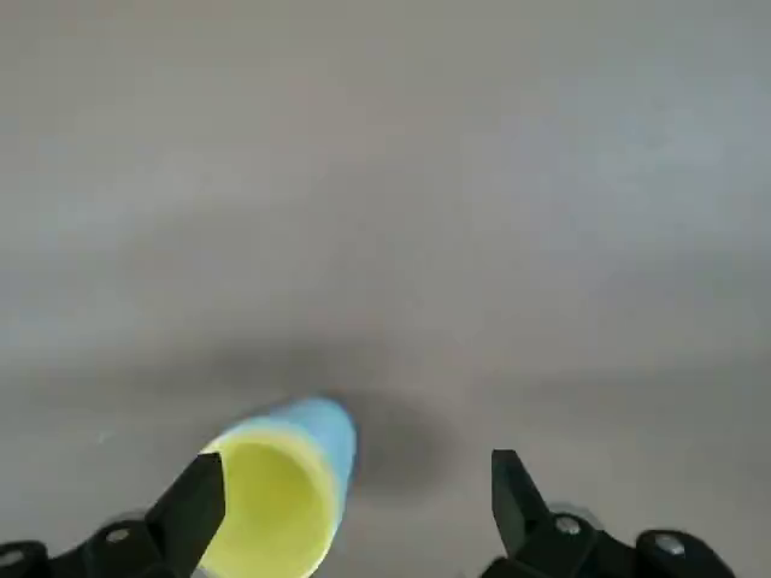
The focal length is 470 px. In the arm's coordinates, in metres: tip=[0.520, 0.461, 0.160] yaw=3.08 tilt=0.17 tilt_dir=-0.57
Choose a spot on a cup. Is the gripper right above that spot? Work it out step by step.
Cup: at (287, 458)
Where the gripper would land: (410, 365)
Offset right in the picture ≈ -0.054 m
Offset up in the picture ≈ -0.033 m
Picture right, in the arm's axes = (cos(yaw), sin(yaw)) = (cos(3.08), sin(3.08)) = (-0.998, 0.062)
Picture up, in the arm's axes = (-sin(yaw), cos(yaw)) = (-0.062, -0.998)
Move = offset right × picture right + offset up × picture up = -0.054 × (-0.998, 0.062) + (-0.033) × (-0.062, -0.998) = (0.056, 0.030) m
Goal = tip + move = (0.520, 0.461) + (0.056, 0.030) = (0.576, 0.491) m
Length of the move = √(0.056² + 0.030²) = 0.064 m
Lined up (within 0.02 m)? 0.064 ≥ 0.02, so no
